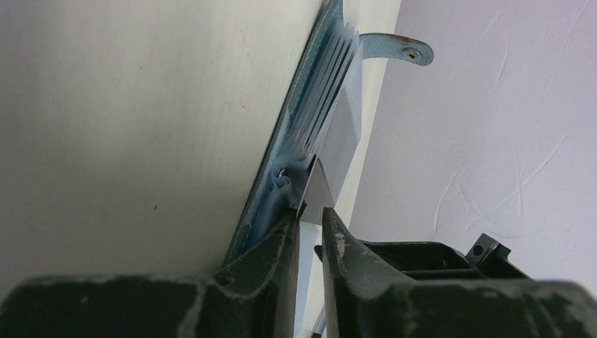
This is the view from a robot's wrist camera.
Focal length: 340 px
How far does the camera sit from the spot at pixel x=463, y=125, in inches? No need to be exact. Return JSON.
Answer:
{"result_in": 20}
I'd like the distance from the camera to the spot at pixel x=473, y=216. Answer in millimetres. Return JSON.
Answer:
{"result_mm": 529}
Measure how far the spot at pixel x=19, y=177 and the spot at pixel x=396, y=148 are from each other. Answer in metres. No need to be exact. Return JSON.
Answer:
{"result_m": 0.54}
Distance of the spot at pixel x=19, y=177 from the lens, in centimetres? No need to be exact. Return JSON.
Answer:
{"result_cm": 4}
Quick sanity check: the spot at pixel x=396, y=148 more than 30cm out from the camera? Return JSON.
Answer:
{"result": true}
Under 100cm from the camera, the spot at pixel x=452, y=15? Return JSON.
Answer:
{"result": true}
